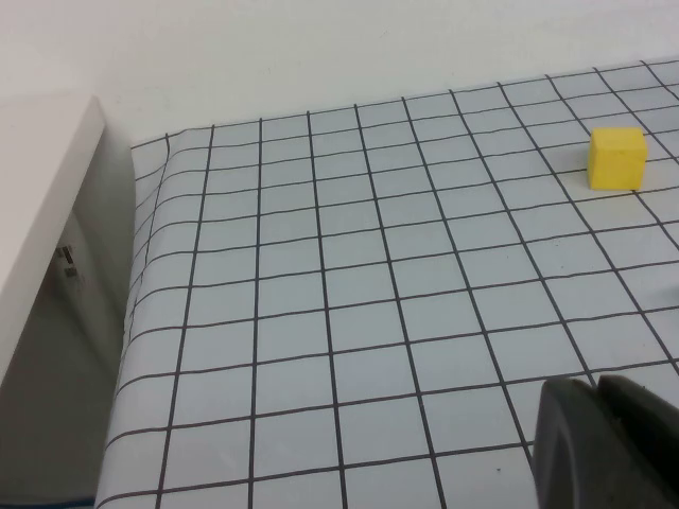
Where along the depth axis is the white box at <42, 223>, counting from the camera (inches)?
20.7
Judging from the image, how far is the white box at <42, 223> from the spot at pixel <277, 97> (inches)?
11.7
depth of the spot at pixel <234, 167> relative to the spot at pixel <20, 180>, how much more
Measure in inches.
3.6
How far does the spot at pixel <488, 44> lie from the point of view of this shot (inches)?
27.5
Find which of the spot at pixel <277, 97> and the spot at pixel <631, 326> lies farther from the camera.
spot at pixel <277, 97>
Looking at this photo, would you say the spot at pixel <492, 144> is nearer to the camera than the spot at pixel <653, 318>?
Nope.
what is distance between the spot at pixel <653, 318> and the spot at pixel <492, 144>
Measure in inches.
10.1
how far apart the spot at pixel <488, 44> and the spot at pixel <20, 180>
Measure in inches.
19.1
